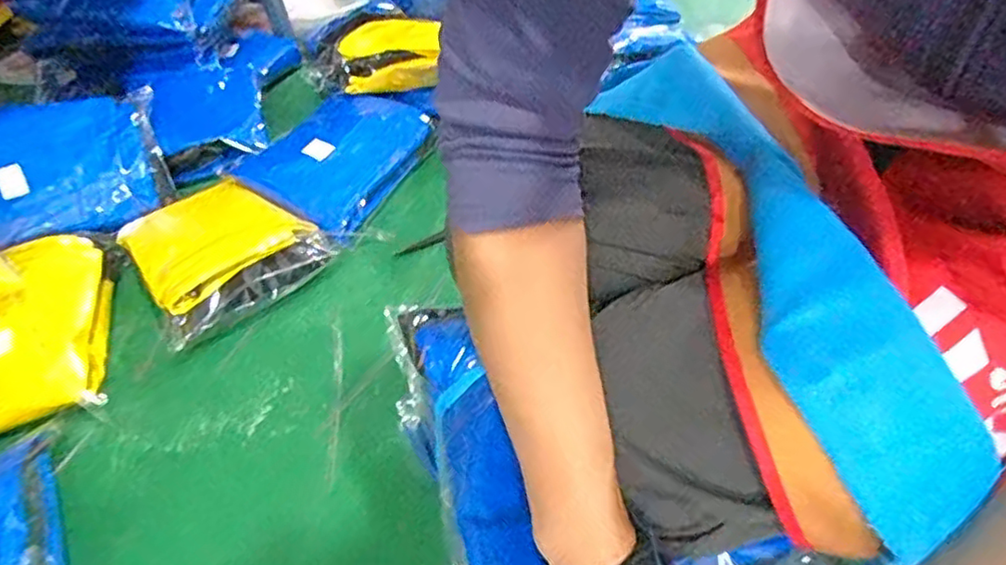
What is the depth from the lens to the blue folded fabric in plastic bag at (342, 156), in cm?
94.9
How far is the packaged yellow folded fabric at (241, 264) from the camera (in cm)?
83.9
